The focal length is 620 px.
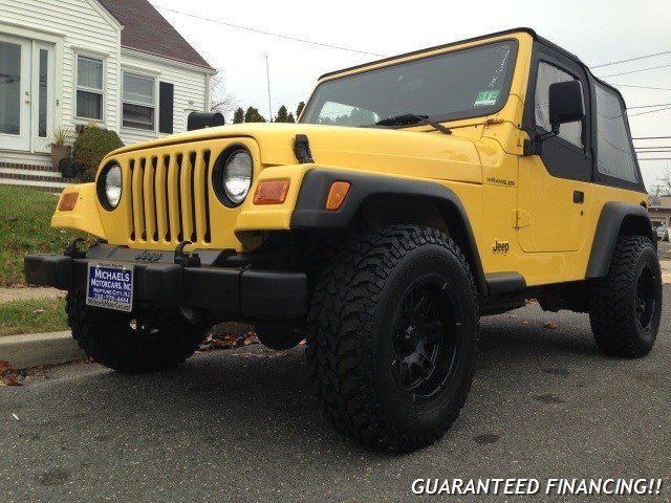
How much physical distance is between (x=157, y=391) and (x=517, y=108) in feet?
8.18

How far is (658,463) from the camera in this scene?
97.1 inches

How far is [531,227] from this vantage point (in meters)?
3.50

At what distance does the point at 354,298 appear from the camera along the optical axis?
2316mm

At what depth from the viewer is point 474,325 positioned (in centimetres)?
276

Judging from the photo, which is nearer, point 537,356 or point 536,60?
point 536,60

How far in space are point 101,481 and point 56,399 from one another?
3.72ft

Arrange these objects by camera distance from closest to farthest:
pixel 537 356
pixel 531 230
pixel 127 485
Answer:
pixel 127 485 → pixel 531 230 → pixel 537 356

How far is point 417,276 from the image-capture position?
251 cm

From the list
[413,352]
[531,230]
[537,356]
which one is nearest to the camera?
[413,352]

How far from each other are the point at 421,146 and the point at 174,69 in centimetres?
1464

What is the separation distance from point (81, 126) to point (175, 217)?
11688 mm

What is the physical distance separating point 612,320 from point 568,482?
85.5 inches

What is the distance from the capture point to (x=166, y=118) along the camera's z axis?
15766 millimetres

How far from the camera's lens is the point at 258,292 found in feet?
7.25

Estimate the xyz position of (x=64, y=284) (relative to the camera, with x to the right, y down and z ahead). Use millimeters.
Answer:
(-1277, 156, 2934)

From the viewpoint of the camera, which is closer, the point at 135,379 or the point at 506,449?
the point at 506,449

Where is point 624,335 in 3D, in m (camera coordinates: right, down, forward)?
(1.95, 0.57, 4.20)

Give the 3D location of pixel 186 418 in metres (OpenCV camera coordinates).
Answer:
(-0.70, 0.79, 2.93)

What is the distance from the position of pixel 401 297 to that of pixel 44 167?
11.6m

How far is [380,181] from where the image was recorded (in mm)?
2426

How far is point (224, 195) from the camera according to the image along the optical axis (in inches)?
99.3

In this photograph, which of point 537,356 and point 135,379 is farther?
point 537,356
